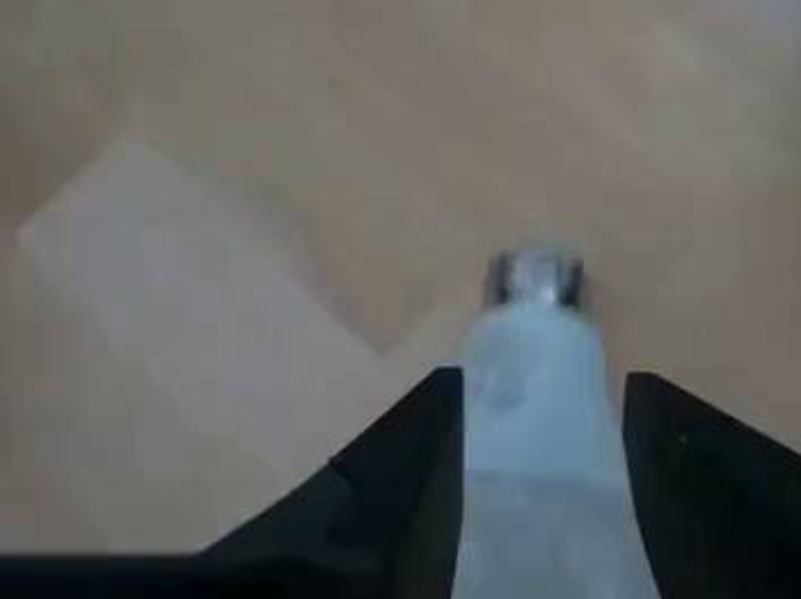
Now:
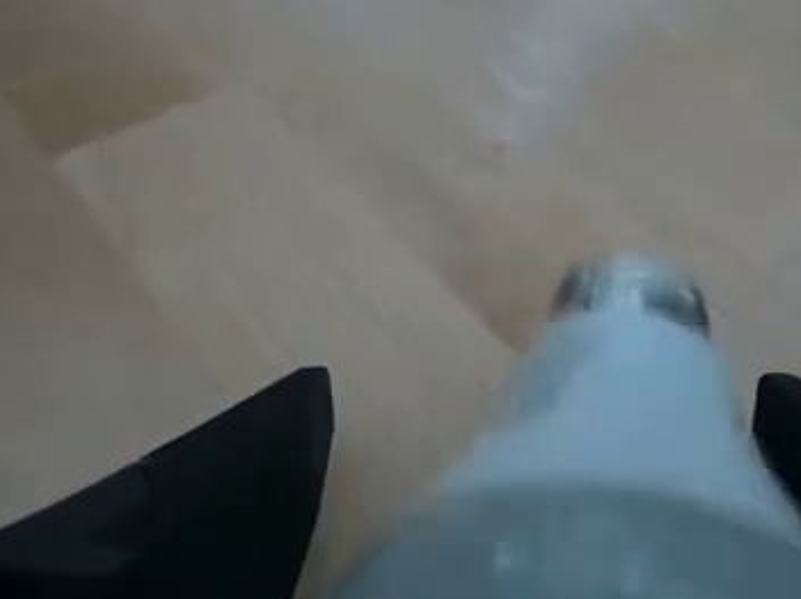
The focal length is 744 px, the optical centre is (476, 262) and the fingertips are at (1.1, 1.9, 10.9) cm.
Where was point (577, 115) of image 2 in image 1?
[418, 106]
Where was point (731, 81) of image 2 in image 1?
[554, 31]
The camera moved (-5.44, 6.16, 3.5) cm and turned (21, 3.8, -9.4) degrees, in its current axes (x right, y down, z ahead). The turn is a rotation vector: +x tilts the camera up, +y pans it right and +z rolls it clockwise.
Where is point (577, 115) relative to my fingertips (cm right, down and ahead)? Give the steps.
Match in image 1: (418, 106)
Lens distortion: small
Without the rotation = (418, 106) rotated by (-21, -3.8, 9.4) degrees = (372, 369)
Shift in y = 369 - 115 = 254 px
Pixels from centre = 369 - 262 = 107 px
Depth = (focal length * move down - pixels from centre * move ahead) / shift = (744 * 6.16 - 107 * 3.5) / 254 = (4583.04 - 374.5) / 254 = 4208.54 / 254 = 16.6 cm
Right of the camera = (x - centre x) * depth / focal length = (577 - 476) * 16.6 / 744 = 2.3 cm
Down from the camera = (y - centre y) * depth / focal length = (115 - 262) * 16.6 / 744 = -3.3 cm
Offset = (right, down, depth) - fingertips = (2.3, -3.3, 16.6) - (1.1, 1.9, 10.9) = (1.2, -5.2, 5.7) cm
Between the fingers? no
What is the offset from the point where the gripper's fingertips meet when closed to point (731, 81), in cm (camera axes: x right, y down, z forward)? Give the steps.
Match in image 1: (554, 31)
Lens distortion: small
Without the rotation = (554, 31) rotated by (-21, -3.8, 9.4) degrees = (515, 321)
Shift in y = 321 - 81 = 240 px
Pixels from centre = 321 - 262 = 59 px
Depth = (focal length * move down - pixels from centre * move ahead) / shift = (744 * 6.16 - 59 * 3.5) / 240 = (4583.04 - 206.5) / 240 = 4376.54 / 240 = 18.2 cm
Right of the camera = (x - centre x) * depth / focal length = (731 - 476) * 18.2 / 744 = 6.2 cm
Down from the camera = (y - centre y) * depth / focal length = (81 - 262) * 18.2 / 744 = -4.4 cm
Offset = (right, down, depth) - fingertips = (6.2, -4.4, 18.2) - (1.1, 1.9, 10.9) = (5.1, -6.3, 7.3) cm
Between the fingers? no
